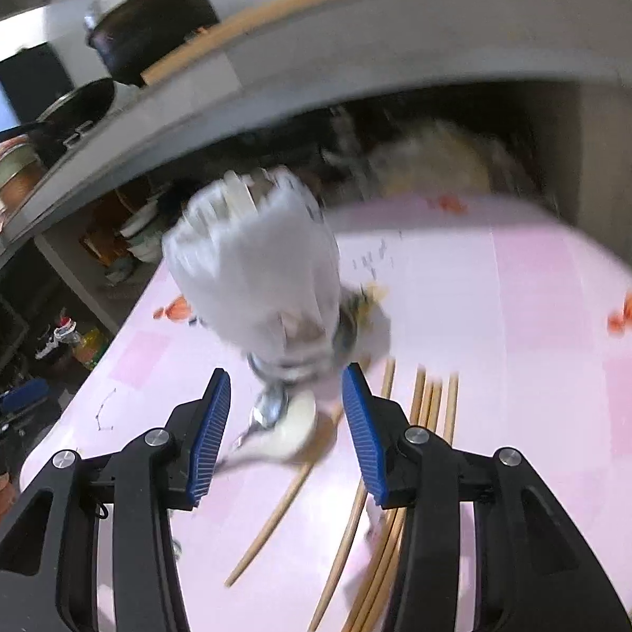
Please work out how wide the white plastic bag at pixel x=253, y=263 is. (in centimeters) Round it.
Around 11 cm
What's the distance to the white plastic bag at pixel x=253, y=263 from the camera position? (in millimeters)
Around 204 mm
